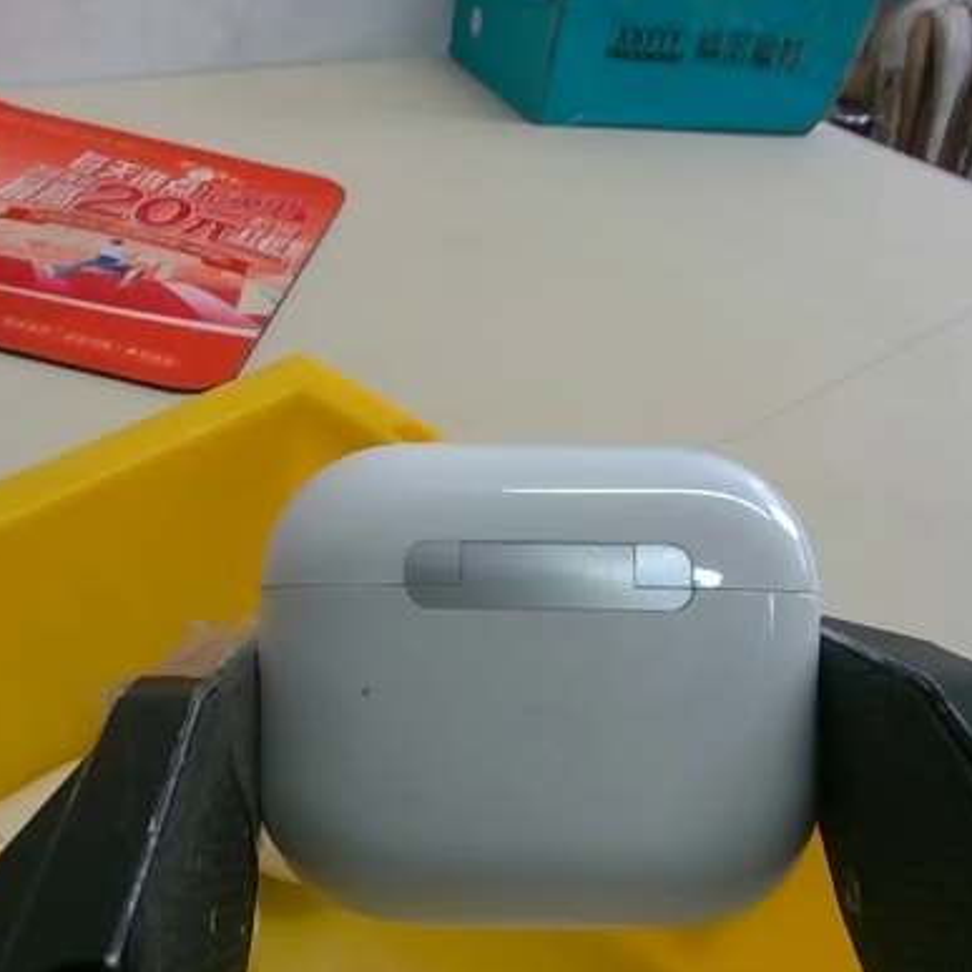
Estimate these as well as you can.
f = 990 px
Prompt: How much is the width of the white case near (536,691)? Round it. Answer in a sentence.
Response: To fit around the white case near (536,691), the fingers should spread 5 cm.

